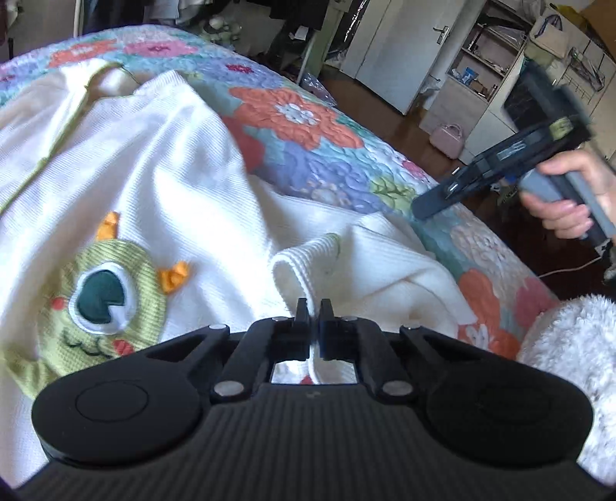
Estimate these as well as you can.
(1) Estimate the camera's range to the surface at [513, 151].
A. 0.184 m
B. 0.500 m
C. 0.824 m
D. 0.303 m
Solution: A
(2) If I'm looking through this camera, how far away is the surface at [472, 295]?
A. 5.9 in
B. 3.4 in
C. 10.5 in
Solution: C
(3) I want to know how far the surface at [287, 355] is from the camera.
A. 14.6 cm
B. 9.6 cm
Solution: B
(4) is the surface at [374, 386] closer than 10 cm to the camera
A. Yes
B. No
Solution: A
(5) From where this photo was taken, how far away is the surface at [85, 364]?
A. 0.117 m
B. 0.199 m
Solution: A
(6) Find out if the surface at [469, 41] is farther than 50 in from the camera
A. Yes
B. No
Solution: A
